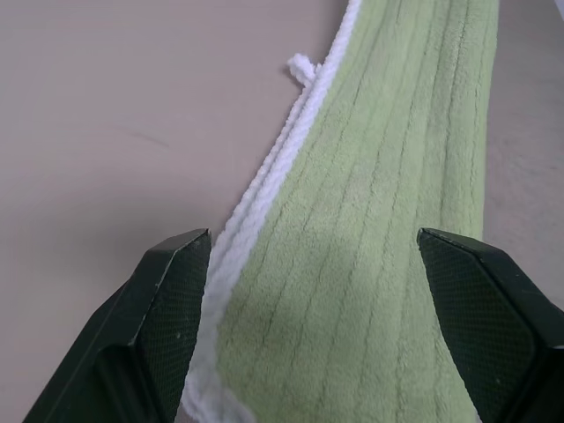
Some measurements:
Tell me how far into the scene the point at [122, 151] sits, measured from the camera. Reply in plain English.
The point at [122, 151] appears at a camera distance of 19 centimetres.
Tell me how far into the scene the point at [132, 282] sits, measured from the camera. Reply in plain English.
The point at [132, 282] appears at a camera distance of 7 centimetres.
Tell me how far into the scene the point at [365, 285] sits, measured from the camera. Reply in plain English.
The point at [365, 285] appears at a camera distance of 14 centimetres.
